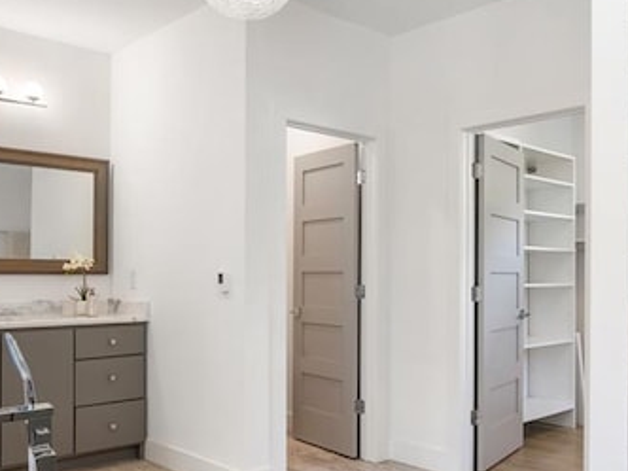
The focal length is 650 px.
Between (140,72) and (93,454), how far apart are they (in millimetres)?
2470

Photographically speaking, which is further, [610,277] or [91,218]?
[91,218]

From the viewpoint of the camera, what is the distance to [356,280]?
418cm

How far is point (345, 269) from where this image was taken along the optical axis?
423cm

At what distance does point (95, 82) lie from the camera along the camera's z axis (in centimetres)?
470

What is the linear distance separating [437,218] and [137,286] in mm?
2030

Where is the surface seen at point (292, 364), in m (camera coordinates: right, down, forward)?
(-0.15, 0.94, 4.76)

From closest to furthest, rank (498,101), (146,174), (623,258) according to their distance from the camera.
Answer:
(623,258)
(498,101)
(146,174)

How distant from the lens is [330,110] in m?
3.96

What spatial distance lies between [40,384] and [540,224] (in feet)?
12.0

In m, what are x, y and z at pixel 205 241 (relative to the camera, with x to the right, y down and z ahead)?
(-0.62, 0.04, 3.83)

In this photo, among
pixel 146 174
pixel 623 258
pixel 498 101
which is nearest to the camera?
pixel 623 258

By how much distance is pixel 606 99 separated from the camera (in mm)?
2075

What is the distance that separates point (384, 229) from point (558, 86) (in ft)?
4.55

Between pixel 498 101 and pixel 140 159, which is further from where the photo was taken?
pixel 140 159

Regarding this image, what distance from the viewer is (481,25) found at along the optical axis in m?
3.79

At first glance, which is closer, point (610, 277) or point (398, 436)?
point (610, 277)

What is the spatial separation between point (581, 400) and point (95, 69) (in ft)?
14.1

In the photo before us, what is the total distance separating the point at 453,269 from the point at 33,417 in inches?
107

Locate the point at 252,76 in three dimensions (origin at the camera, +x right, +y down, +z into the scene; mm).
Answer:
(-323, -852, 3590)

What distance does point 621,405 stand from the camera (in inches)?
78.0

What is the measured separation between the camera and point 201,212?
387cm

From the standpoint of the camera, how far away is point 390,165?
423cm
